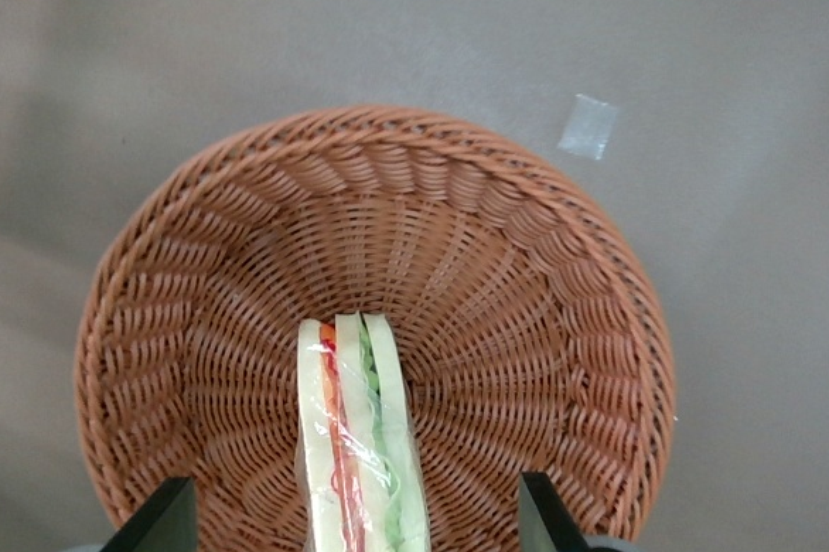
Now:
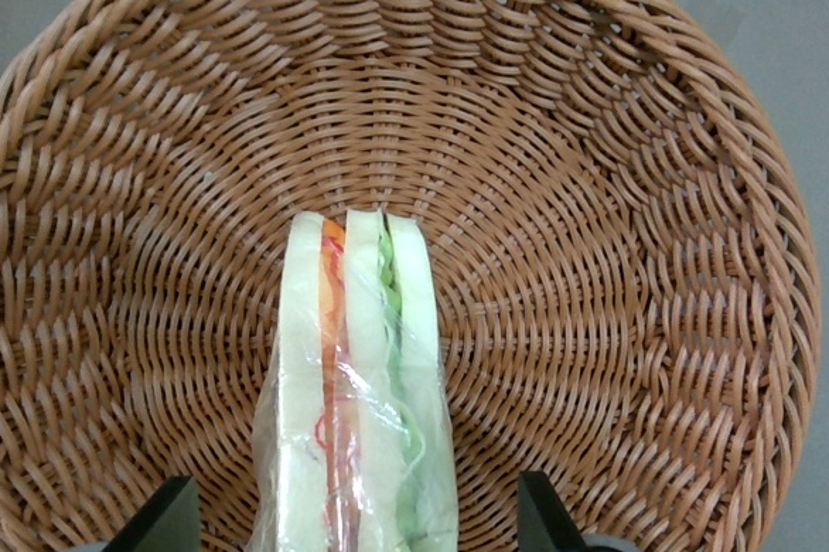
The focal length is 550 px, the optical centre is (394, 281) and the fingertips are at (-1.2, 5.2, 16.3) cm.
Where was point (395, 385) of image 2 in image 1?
[378, 444]
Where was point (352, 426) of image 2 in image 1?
[354, 474]
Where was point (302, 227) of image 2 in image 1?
[305, 332]
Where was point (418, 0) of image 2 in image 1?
[362, 165]
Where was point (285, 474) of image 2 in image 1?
[316, 513]
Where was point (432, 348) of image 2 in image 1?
[402, 413]
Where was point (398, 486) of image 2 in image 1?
[384, 512]
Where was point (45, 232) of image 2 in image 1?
[136, 360]
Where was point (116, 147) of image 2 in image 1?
[171, 293]
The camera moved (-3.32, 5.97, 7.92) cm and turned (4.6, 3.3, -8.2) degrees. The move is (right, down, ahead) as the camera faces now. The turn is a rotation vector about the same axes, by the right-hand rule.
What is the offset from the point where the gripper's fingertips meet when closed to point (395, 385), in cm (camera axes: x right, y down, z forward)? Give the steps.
Same point in image 1: (378, 444)
Lens distortion: small
Without the rotation = (378, 444) rotated by (-4.6, -3.3, 8.2) degrees = (318, 488)
Shift in y = 488 - 385 = 103 px
Pixels from centre = 488 - 281 = 207 px
Depth = (focal length · move down - pixels from centre · move ahead) / shift = (550 · 5.97 - 207 · 7.92) / 103 = (3283.5 - 1639.44) / 103 = 1644.06 / 103 = 16.0 cm
Right of the camera = (x - centre x) · depth / focal length = (395 - 394) · 16.0 / 550 = 0.0 cm
Down from the camera = (y - centre y) · depth / focal length = (385 - 281) · 16.0 / 550 = 3.0 cm
Offset = (right, down, depth) - fingertips = (0.0, 3.0, 16.0) - (-1.2, 5.2, 16.3) = (1.2, -2.2, -0.3) cm
Between the fingers? no
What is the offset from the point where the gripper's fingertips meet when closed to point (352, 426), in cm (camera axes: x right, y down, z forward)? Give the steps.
Same point in image 1: (354, 474)
Lens distortion: small
Without the rotation = (354, 474) rotated by (-4.6, -3.3, 8.2) degrees = (289, 516)
Shift in y = 516 - 426 = 90 px
Pixels from centre = 516 - 281 = 235 px
Depth = (focal length · move down - pixels from centre · move ahead) / shift = (550 · 5.97 - 235 · 7.92) / 90 = (3283.5 - 1861.2) / 90 = 1422.3 / 90 = 15.8 cm
Right of the camera = (x - centre x) · depth / focal length = (352 - 394) · 15.8 / 550 = -1.2 cm
Down from the camera = (y - centre y) · depth / focal length = (426 - 281) · 15.8 / 550 = 4.2 cm
Offset = (right, down, depth) - fingertips = (-1.2, 4.2, 15.8) - (-1.2, 5.2, 16.3) = (0.0, -1.0, -0.5) cm
Between the fingers? maybe
